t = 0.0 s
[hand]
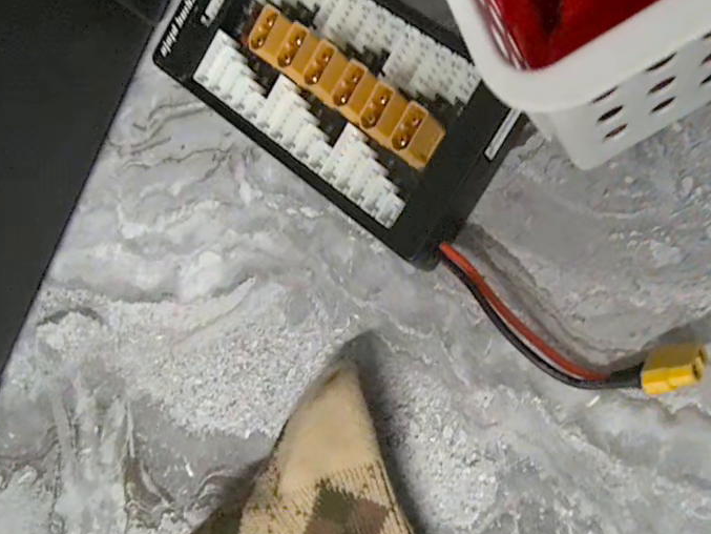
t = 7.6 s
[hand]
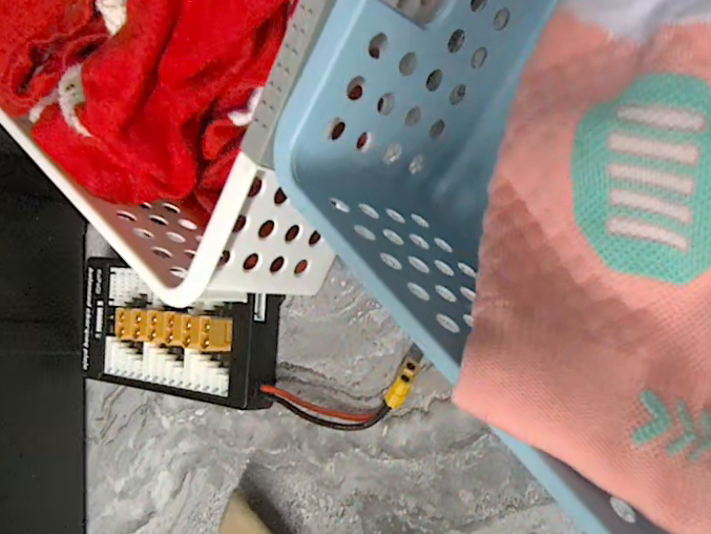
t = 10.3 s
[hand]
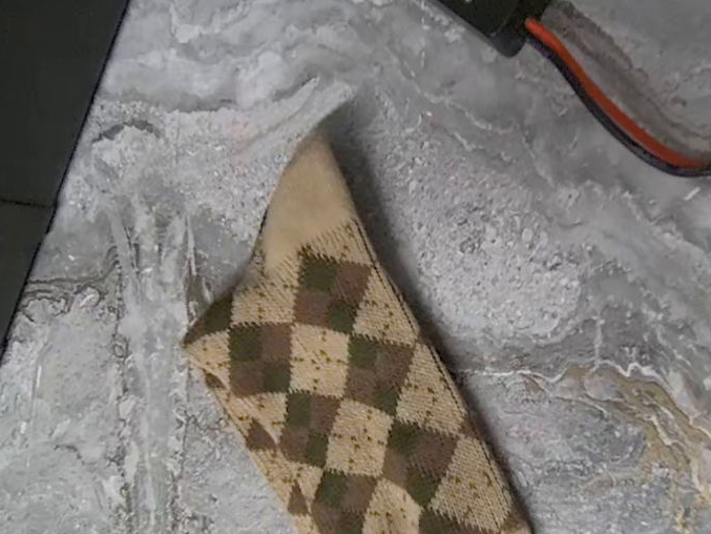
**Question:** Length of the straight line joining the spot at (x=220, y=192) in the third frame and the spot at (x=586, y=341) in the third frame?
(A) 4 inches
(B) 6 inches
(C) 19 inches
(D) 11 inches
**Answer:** (B)

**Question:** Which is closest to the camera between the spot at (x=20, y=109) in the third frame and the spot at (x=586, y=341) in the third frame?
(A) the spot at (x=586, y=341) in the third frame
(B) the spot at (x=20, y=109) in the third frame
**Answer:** (A)

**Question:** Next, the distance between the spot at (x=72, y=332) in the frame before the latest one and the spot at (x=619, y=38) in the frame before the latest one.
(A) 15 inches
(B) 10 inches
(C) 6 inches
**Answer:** (A)

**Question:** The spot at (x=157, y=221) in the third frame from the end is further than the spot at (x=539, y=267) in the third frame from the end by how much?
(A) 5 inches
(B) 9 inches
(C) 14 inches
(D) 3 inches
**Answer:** (D)

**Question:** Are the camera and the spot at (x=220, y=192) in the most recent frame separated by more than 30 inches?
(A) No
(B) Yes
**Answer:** (A)

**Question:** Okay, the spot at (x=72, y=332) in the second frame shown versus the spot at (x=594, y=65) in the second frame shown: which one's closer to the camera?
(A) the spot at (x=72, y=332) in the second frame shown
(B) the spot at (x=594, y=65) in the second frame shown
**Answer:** (B)

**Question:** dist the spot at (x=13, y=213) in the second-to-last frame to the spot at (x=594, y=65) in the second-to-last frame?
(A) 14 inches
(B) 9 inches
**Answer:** (A)

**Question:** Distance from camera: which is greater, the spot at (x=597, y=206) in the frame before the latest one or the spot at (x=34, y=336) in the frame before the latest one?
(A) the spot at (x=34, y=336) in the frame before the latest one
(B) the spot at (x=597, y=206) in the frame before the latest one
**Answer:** (A)

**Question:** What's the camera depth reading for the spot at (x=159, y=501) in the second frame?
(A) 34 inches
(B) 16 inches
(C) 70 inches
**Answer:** (B)

